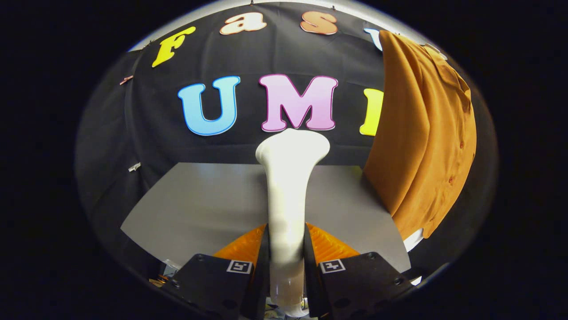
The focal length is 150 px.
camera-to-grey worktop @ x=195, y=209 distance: 231 mm
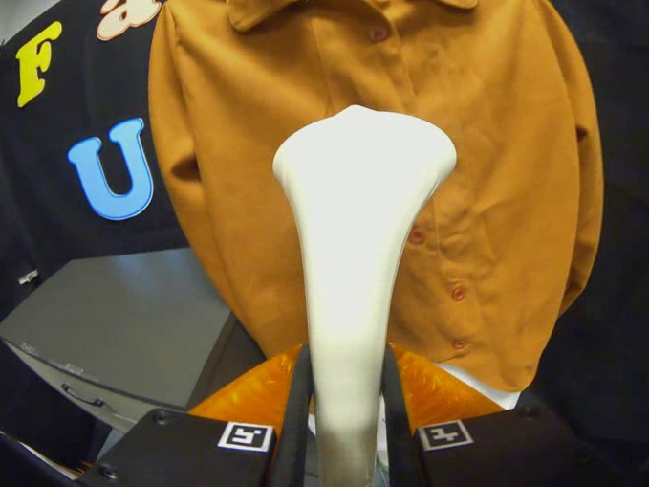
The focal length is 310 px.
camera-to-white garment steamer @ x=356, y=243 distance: 124 mm
